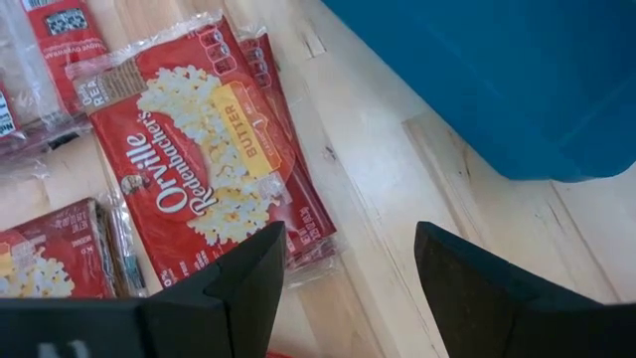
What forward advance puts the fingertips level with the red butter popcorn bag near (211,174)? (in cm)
8 cm
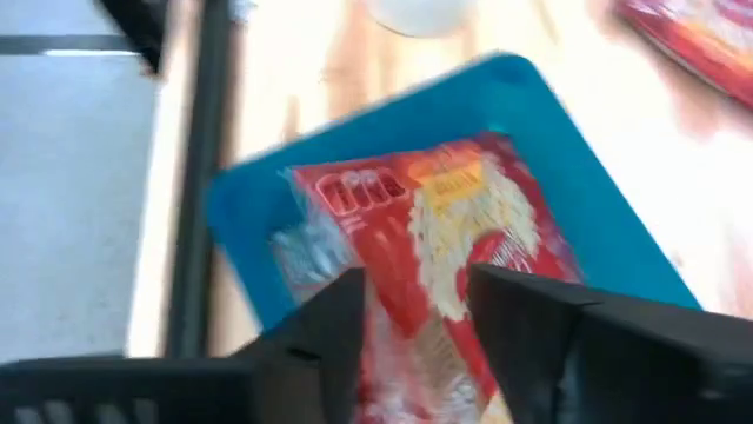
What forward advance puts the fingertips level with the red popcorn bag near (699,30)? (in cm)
23 cm
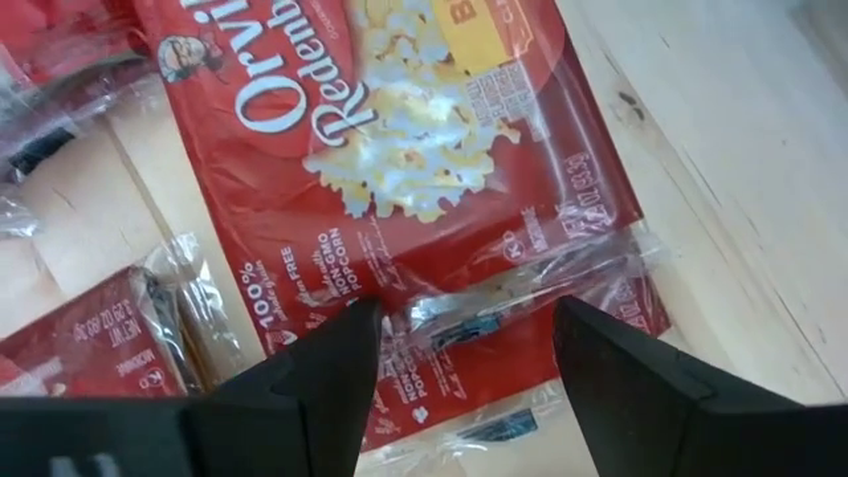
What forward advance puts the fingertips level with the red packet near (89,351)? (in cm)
1 cm
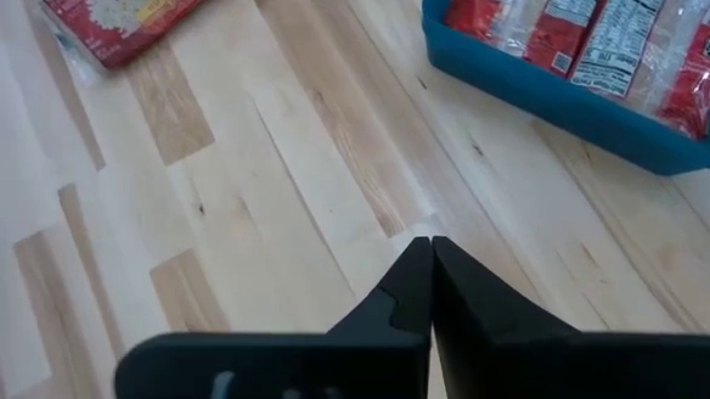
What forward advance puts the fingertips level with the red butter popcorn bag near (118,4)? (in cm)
31 cm
